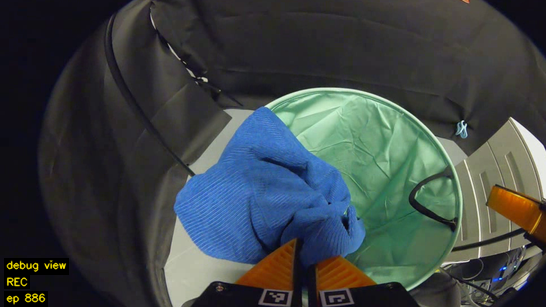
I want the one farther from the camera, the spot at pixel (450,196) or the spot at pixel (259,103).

the spot at pixel (259,103)

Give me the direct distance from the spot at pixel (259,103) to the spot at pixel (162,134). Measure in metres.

0.502 m

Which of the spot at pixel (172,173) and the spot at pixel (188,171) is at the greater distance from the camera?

the spot at pixel (172,173)

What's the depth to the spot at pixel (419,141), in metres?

0.262 m

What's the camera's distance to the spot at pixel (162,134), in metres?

0.679 m

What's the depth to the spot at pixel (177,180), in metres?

0.735 m

